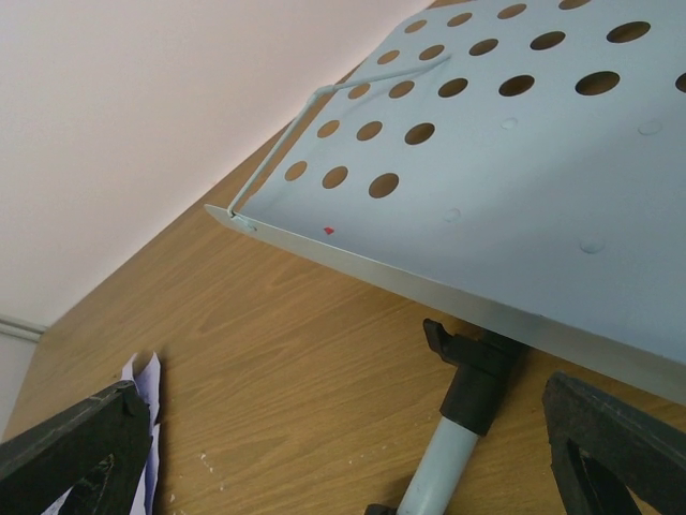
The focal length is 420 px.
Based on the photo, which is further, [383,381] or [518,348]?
[383,381]

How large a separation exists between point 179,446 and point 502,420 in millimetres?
292

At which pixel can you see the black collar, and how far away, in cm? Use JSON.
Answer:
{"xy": [477, 376], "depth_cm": 20.7}

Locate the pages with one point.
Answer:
(145,387)

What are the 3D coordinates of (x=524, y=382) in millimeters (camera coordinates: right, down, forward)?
(93, 63, 215)

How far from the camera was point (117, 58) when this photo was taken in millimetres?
465

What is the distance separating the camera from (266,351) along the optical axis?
35.5 cm

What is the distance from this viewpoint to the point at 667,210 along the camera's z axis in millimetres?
161

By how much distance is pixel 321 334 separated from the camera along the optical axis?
0.323m

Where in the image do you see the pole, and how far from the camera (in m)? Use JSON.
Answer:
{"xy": [450, 472], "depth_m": 0.200}

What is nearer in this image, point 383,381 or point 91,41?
point 383,381

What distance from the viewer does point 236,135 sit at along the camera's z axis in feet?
1.839

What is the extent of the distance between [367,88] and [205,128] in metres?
0.300

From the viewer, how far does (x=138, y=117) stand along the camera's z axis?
523mm

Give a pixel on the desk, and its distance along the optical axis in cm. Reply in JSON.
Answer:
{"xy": [516, 160], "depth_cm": 21.2}

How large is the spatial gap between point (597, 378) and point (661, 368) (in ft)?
0.269

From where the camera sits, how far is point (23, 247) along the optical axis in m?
0.668

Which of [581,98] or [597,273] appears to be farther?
[581,98]

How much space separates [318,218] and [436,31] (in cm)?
19.3

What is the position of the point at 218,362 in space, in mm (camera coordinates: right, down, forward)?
(-119, 97, 394)

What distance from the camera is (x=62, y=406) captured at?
0.586 meters
